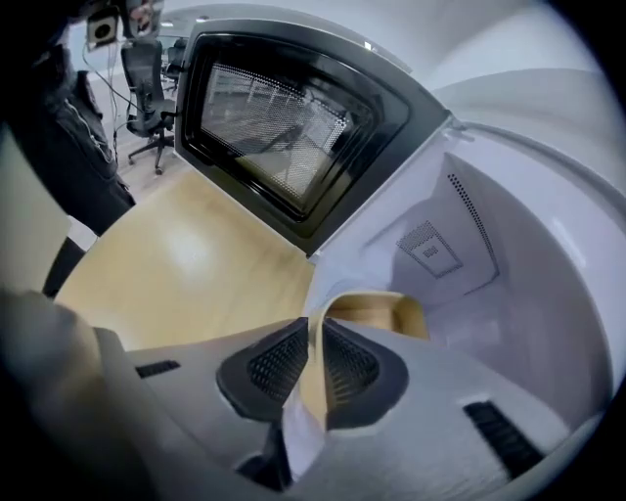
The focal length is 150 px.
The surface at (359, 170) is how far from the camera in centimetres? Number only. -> 12.7
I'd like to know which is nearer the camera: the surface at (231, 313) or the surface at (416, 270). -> surface at (231, 313)
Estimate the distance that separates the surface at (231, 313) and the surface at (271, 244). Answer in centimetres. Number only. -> 11.7
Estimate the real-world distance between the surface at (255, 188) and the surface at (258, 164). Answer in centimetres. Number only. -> 3.3
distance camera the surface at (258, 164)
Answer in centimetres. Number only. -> 17.9
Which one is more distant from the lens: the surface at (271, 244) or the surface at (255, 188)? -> surface at (271, 244)
